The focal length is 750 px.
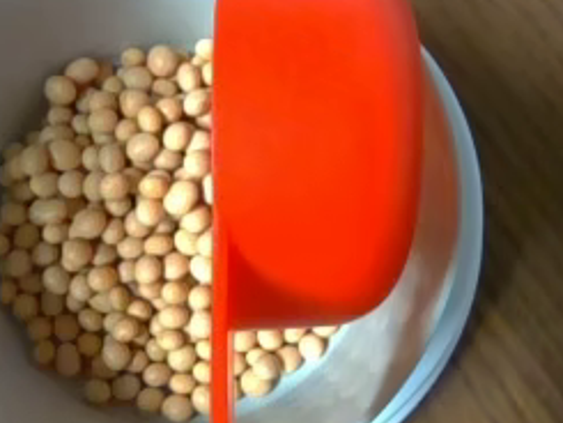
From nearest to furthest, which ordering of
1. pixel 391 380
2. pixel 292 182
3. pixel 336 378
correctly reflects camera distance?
pixel 292 182
pixel 391 380
pixel 336 378

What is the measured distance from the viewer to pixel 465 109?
23.3 cm

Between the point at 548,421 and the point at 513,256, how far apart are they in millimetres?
48

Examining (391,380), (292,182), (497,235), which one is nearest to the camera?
(292,182)

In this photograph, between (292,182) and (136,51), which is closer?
(292,182)

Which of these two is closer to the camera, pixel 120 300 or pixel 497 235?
pixel 120 300

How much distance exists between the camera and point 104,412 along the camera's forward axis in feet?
0.561

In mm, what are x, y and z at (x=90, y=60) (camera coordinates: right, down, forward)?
(-47, -37, 182)

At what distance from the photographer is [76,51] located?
0.179 metres

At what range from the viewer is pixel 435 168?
0.613ft

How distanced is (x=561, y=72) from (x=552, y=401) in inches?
3.85

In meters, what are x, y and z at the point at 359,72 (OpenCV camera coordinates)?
(0.010, -0.018, 0.099)

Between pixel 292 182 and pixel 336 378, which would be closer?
pixel 292 182

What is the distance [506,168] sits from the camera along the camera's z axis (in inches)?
9.05

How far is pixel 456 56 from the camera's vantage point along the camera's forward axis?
236 mm

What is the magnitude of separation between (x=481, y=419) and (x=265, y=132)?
15.2 cm

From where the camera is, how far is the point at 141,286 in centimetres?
17.5

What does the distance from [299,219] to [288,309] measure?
12 mm

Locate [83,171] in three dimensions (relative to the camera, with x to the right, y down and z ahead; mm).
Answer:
(-48, -10, 178)

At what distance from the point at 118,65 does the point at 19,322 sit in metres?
0.069

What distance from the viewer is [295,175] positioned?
96 millimetres

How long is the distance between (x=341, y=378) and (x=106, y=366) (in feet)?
0.183

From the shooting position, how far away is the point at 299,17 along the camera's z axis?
0.330 ft
